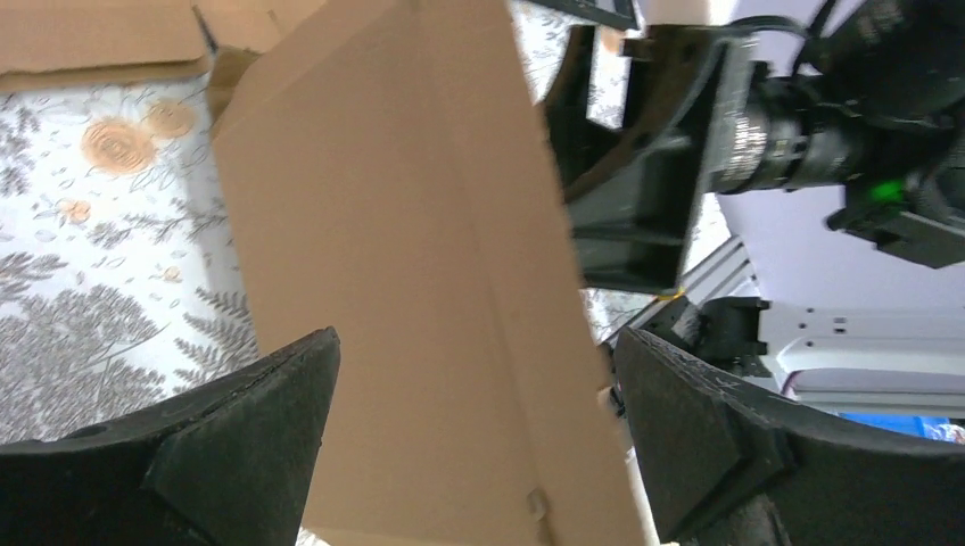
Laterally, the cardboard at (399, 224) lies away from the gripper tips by 3.5 cm to the left.
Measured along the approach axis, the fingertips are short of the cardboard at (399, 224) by 7.2 cm.
